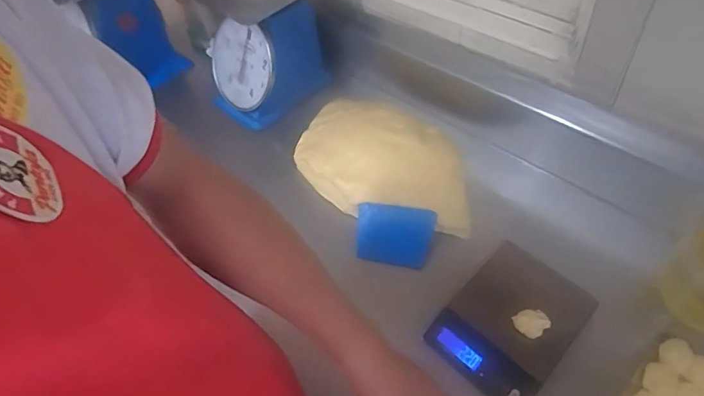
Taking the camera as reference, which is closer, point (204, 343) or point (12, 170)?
point (12, 170)

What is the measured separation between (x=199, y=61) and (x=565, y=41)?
3.000ft

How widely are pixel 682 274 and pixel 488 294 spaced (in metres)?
0.285

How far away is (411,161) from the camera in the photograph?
78.4 cm

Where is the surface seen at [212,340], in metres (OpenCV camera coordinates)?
(-0.094, 0.096, 0.328)

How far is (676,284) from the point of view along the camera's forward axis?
25.20 inches

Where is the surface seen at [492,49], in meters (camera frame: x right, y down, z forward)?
(0.259, -0.272, 0.802)

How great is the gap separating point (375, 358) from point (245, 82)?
761 mm

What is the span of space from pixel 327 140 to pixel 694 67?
23.38 inches

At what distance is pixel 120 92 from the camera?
1.107 ft

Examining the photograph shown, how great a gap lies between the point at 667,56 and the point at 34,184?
0.728 metres

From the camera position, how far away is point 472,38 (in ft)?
2.677

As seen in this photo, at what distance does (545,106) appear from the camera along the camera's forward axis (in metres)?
0.737

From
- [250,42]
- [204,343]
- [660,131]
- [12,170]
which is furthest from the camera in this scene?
[250,42]

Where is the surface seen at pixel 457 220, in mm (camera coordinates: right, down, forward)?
(175, 36, 737)

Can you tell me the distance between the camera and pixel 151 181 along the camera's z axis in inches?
16.07

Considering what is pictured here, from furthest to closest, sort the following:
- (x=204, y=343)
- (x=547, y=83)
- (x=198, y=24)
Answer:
(x=198, y=24), (x=547, y=83), (x=204, y=343)

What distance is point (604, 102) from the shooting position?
27.11 inches

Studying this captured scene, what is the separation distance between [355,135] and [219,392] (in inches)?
23.40

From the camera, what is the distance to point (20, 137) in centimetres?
23.5

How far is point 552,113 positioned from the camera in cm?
73.3

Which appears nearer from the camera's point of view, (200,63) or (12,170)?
(12,170)
